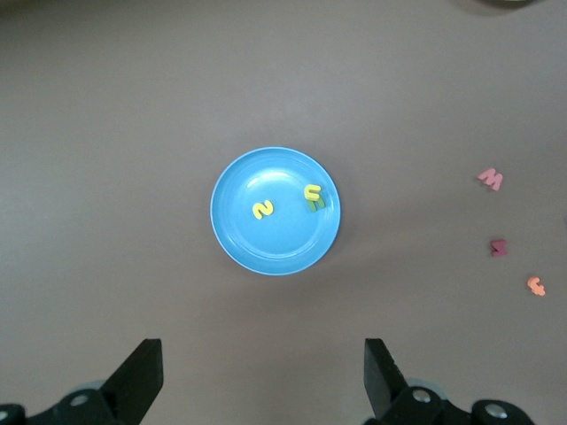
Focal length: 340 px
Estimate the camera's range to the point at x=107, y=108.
Depth: 53.7 centimetres.

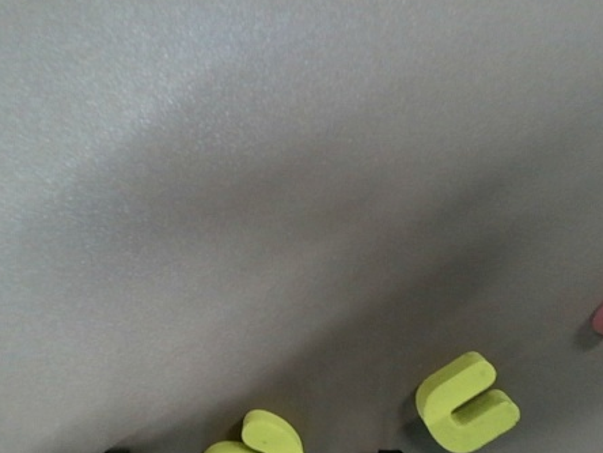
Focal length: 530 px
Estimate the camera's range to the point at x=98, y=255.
Depth: 13.5 centimetres.

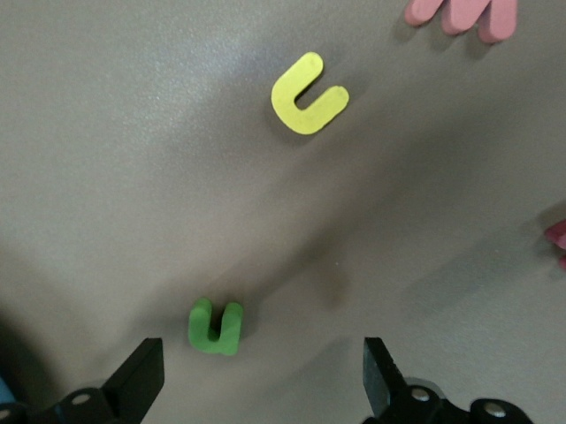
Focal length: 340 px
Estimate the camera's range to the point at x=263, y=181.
Depth: 13.9 centimetres.

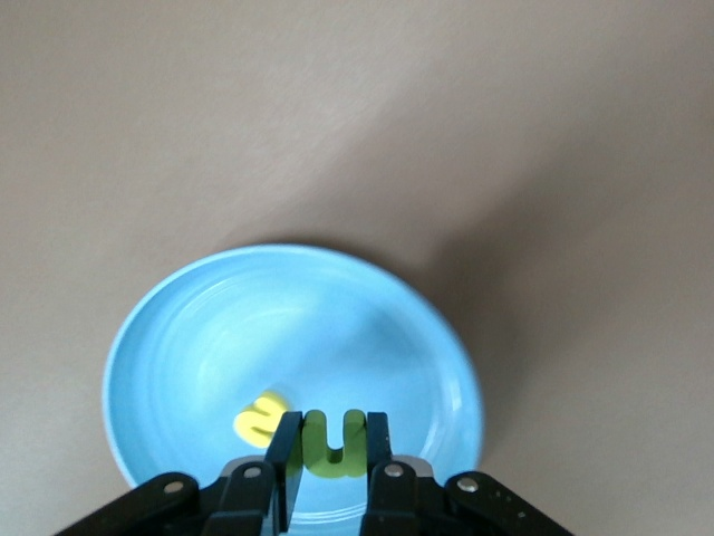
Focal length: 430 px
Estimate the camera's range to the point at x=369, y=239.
Depth: 22.0 centimetres.

